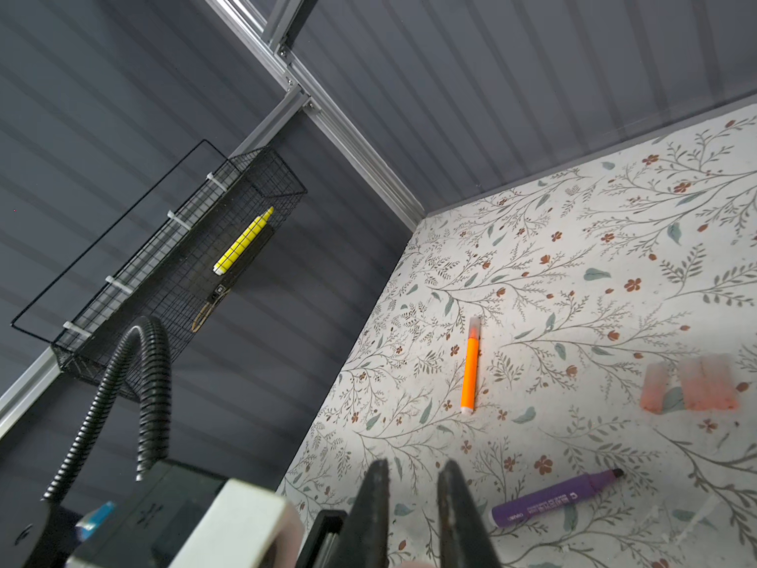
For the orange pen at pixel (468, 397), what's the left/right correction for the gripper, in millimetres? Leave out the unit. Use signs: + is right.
67

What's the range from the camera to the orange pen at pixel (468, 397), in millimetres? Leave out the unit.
407

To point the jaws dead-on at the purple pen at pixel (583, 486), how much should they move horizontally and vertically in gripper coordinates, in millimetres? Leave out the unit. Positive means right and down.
[140, 170]

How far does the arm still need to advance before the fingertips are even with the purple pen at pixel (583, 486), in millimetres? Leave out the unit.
113

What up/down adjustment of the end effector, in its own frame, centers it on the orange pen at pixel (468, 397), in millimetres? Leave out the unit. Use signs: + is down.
205

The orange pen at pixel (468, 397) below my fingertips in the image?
no

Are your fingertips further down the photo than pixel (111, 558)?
no

